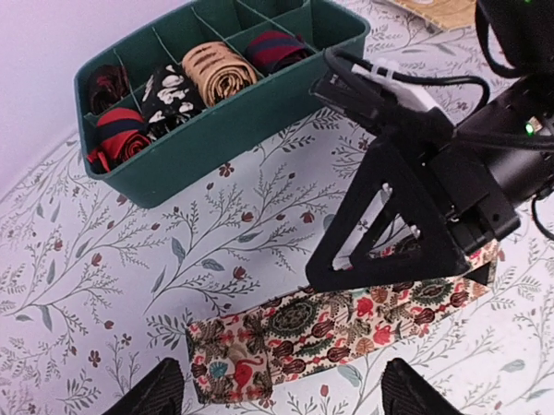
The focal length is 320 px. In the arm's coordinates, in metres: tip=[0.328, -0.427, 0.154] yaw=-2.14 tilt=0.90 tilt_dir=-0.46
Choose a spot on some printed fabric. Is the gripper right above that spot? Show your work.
Printed fabric: at (306, 332)
Spot straight below the gripper: (310, 366)
Error right in the image ≈ -0.003 m
Error up in the image ≈ 0.027 m
Image right, in the arm's axes = (cos(yaw), sin(yaw)) = (cos(-2.14), sin(-2.14)) = (-0.539, -0.842)
Image up, in the arm's axes = (-sin(yaw), cos(yaw)) = (0.842, -0.539)
Move = error right × image right + error up × image up = -0.003 × (-0.539, -0.842) + 0.027 × (0.842, -0.539) = (0.024, -0.012) m
Target = tip + move = (0.328, -0.427) + (0.024, -0.012) = (0.352, -0.439) m
Length of the move = √(0.024² + (-0.012)²) = 0.027 m
Lined up (within 0.02 m)? 0.027 ≥ 0.02, so no
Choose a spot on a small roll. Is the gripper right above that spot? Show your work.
Small roll: at (217, 69)
Spot straight below the gripper: (310, 366)
Error right in the image ≈ -0.070 m
Error up in the image ≈ 0.243 m
Image right, in the arm's axes = (cos(yaw), sin(yaw)) = (cos(-2.14), sin(-2.14)) = (-0.539, -0.842)
Image up, in the arm's axes = (-sin(yaw), cos(yaw)) = (0.842, -0.539)
Move = error right × image right + error up × image up = -0.070 × (-0.539, -0.842) + 0.243 × (0.842, -0.539) = (0.242, -0.072) m
Target = tip + move = (0.328, -0.427) + (0.242, -0.072) = (0.570, -0.499) m
Length of the move = √(0.242² + (-0.072)²) = 0.252 m
Lined up (within 0.02 m)? 0.252 ≥ 0.02, so no
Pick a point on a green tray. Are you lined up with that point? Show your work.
Green tray: at (230, 128)
Spot straight below the gripper: (310, 366)
Error right in the image ≈ -0.063 m
Error up in the image ≈ 0.198 m
Image right, in the arm's axes = (cos(yaw), sin(yaw)) = (cos(-2.14), sin(-2.14)) = (-0.539, -0.842)
Image up, in the arm's axes = (-sin(yaw), cos(yaw)) = (0.842, -0.539)
Move = error right × image right + error up × image up = -0.063 × (-0.539, -0.842) + 0.198 × (0.842, -0.539) = (0.201, -0.054) m
Target = tip + move = (0.328, -0.427) + (0.201, -0.054) = (0.529, -0.481) m
Length of the move = √(0.201² + (-0.054)²) = 0.208 m
Lined up (within 0.02 m)? 0.208 ≥ 0.02, so no
